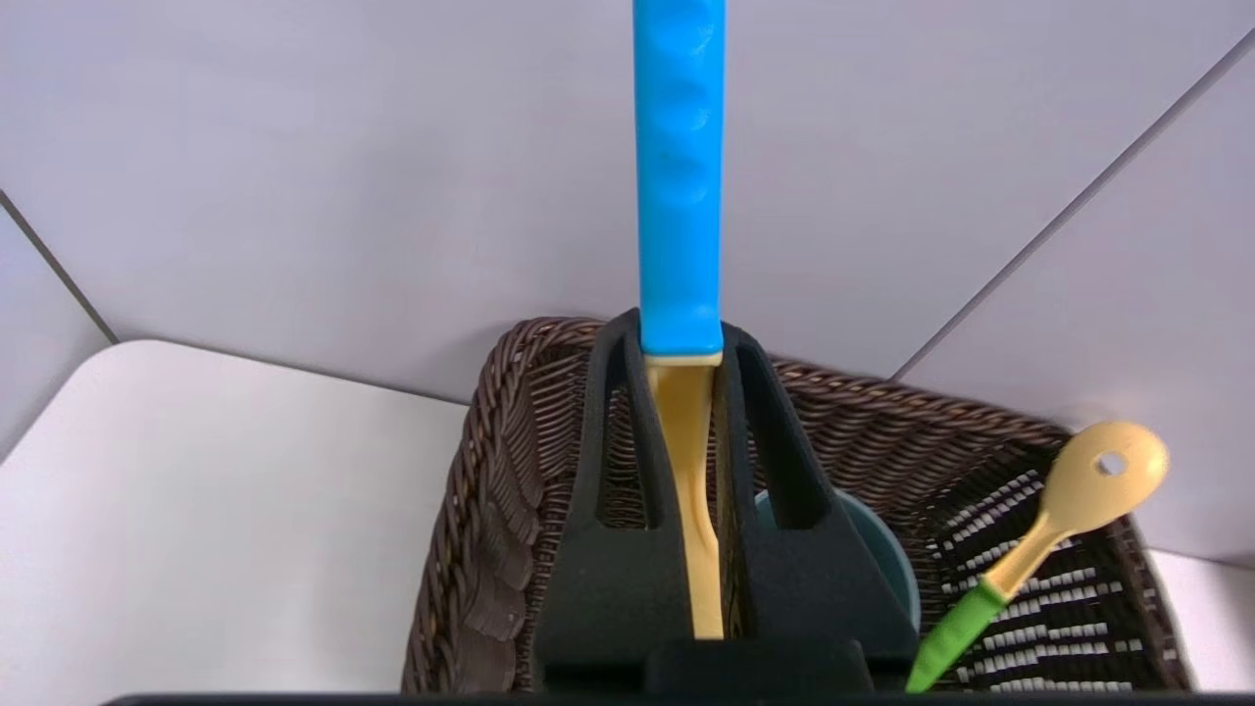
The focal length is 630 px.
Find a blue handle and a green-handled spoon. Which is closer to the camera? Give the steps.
Blue handle: pixel (681, 124), depth ≈ 9.6 cm
Green-handled spoon: pixel (1091, 493), depth ≈ 28.0 cm
Comparison: 9.6 < 28.0
Closer: blue handle
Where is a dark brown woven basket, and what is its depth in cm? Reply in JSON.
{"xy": [938, 457], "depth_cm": 32.2}
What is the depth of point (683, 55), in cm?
9.2
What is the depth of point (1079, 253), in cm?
23.1
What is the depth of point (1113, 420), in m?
0.286
